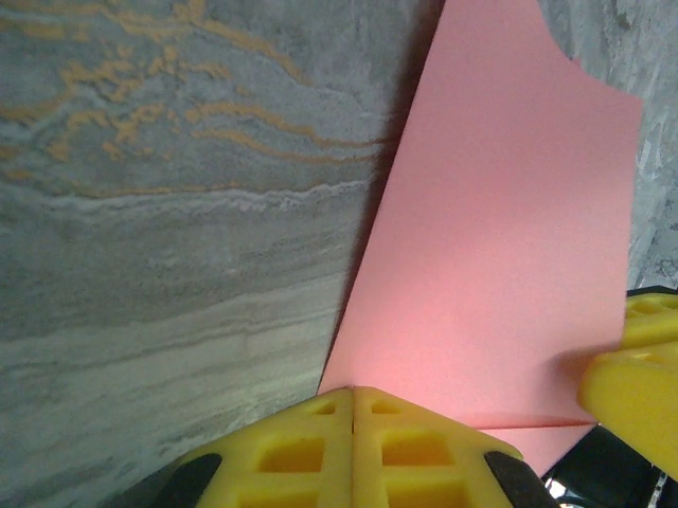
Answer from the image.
what move, relative to the hand itself, reaches the pink-red paper near (491, 286)
Right: 1.4 inches, up: 0.7 inches, forward: 1.0 inches

